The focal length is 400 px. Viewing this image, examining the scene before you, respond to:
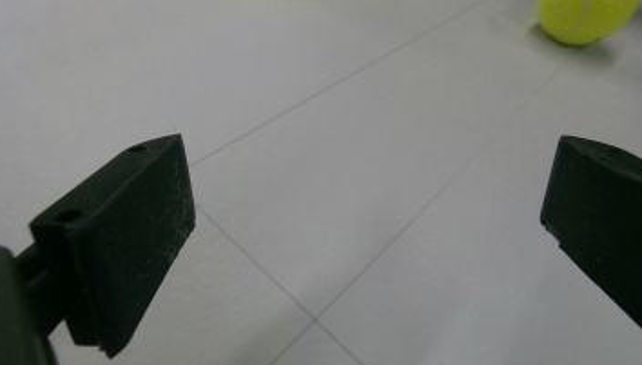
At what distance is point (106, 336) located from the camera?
7.2 centimetres

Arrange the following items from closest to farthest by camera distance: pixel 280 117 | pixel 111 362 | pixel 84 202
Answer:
pixel 84 202
pixel 111 362
pixel 280 117

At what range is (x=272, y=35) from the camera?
26.8 centimetres

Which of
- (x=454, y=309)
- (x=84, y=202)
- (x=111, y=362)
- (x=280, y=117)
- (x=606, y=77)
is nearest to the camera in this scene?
(x=84, y=202)

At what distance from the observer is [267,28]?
27.3 centimetres

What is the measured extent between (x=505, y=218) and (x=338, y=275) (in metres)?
0.088

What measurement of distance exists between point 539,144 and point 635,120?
8.6cm

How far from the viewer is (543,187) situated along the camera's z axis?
199mm

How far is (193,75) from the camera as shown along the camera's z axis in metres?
0.230

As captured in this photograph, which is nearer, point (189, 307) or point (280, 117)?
point (189, 307)

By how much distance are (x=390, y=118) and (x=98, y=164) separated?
148 millimetres

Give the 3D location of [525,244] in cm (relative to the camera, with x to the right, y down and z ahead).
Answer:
(9.4, 2.8, 17.5)

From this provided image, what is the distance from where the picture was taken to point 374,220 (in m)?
0.176

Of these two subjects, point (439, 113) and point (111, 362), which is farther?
point (439, 113)

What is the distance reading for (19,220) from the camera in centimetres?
15.8

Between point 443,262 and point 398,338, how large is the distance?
4.0 centimetres

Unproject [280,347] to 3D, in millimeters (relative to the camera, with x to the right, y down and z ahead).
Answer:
(-14, 57, 136)

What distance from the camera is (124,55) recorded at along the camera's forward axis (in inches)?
9.27

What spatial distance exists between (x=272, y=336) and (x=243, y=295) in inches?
0.75

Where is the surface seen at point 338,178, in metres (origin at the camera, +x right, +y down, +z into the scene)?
(0.009, -0.002, 0.190)

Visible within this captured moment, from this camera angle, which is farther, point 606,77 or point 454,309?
point 606,77

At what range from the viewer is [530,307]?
0.154m

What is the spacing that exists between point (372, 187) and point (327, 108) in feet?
0.200
